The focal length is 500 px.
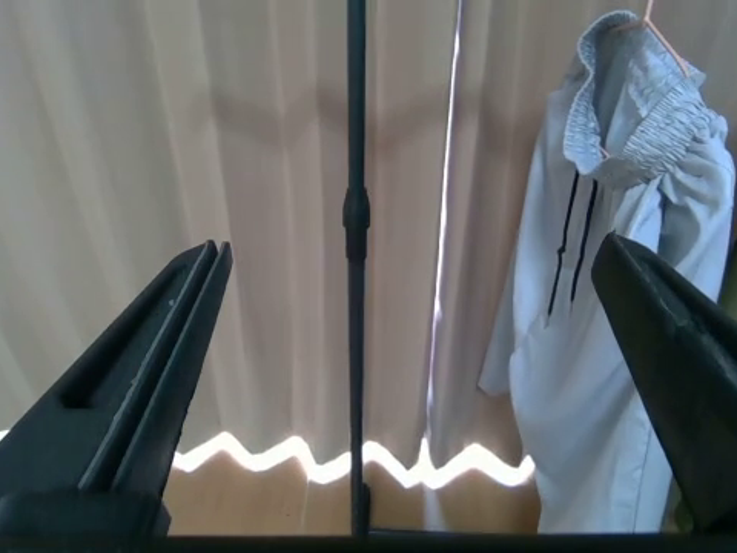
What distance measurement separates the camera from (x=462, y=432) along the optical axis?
1207 millimetres

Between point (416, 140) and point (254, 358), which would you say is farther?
point (254, 358)

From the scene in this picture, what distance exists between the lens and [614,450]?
53.7 cm

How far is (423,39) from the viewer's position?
76.4 centimetres

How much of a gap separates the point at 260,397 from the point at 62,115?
2.342ft

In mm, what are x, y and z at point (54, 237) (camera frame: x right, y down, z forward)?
(-634, -79, 1008)

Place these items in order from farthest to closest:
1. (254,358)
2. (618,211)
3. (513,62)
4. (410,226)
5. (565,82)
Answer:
(254,358)
(410,226)
(513,62)
(565,82)
(618,211)

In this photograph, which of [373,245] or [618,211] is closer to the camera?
[618,211]

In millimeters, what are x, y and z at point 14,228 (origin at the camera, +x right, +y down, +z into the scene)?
(-710, -97, 1001)

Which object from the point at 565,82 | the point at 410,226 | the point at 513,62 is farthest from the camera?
the point at 410,226

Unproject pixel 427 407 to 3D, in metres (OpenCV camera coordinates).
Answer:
(0.131, 0.299, 1.143)

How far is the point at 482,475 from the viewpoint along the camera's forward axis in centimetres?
124.1

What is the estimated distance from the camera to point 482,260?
0.927 meters

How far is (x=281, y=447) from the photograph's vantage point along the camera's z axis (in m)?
1.304

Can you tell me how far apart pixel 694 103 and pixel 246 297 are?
0.843 metres

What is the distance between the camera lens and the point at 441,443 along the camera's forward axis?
1199mm

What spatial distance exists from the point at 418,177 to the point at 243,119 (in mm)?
312

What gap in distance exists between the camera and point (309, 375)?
1.132 metres

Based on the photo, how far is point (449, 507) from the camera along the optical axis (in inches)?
46.13

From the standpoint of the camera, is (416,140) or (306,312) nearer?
(416,140)

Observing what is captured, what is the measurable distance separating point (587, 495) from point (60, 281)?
3.481 ft

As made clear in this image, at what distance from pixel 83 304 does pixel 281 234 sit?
0.495 meters

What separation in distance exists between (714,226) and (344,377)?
2.784 feet
